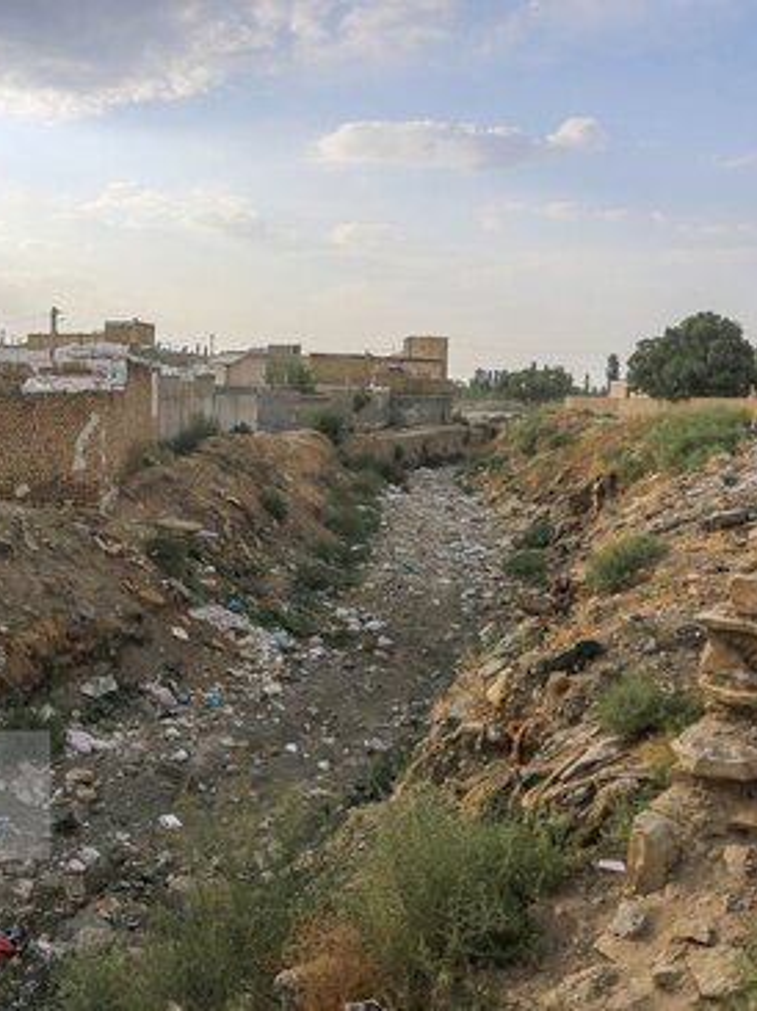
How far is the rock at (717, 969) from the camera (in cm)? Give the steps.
Opposite edges: (689, 972), (745, 972)
Actual size ≈ 16.2 cm
Size in the image = 745 - 689 = 56 px
Focal length ≈ 1010 px
Depth = focal length × actual size / size in the image = 1010 × 16.2 / 56 = 292.2 cm
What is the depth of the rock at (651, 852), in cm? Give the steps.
Opposite edges: (651, 810), (642, 894)
Actual size ≈ 29.1 cm
Size in the image = √((651 - 642)² + (894 - 810)²) = 84 px
Depth = focal length × actual size / size in the image = 1010 × 29.1 / 84 = 349.9 cm
